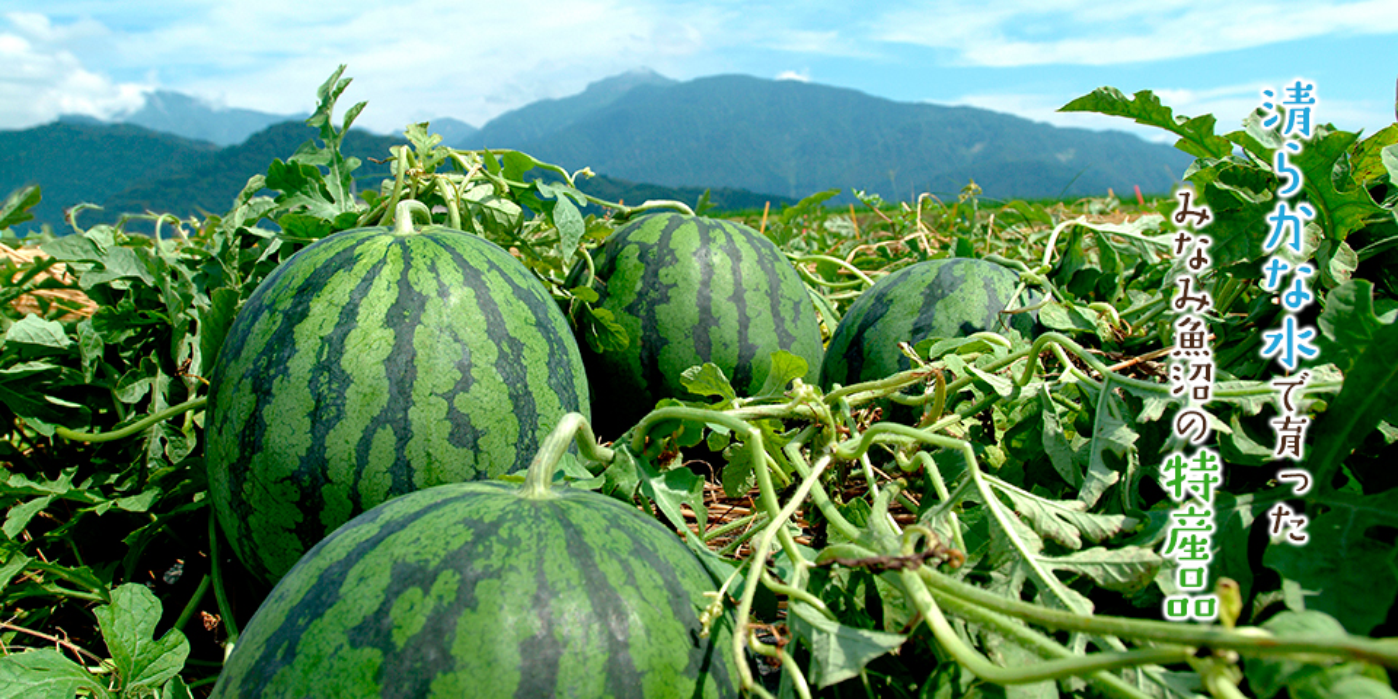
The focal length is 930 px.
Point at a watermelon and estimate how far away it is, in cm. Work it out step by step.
Location: (380, 382)
Edge pixels: (208, 478), (546, 291)
Apparent span = √((546 - 208)² + (478 - 291)²) = 386 px
Physical span ≈ 25.9 cm
Distance = focal length · physical span / apparent span = 930 · 25.9 / 386 = 62.4 cm
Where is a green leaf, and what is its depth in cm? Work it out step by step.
Location: (1155, 117)
Edge pixels: (1084, 95), (1232, 146)
Apparent span = √((1232 - 1084)² + (146 - 95)²) = 157 px
Physical span ≈ 10.8 cm
Distance = focal length · physical span / apparent span = 930 · 10.8 / 157 = 64.0 cm
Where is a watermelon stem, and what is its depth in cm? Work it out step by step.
Location: (133, 425)
Edge pixels: (58, 436), (207, 401)
Apparent span = √((207 - 58)² + (436 - 401)²) = 153 px
Physical span ≈ 12.3 cm
Distance = focal length · physical span / apparent span = 930 · 12.3 / 153 = 74.8 cm
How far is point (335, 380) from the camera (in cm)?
60.9
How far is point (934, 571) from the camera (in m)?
0.42
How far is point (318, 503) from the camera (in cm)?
61.1
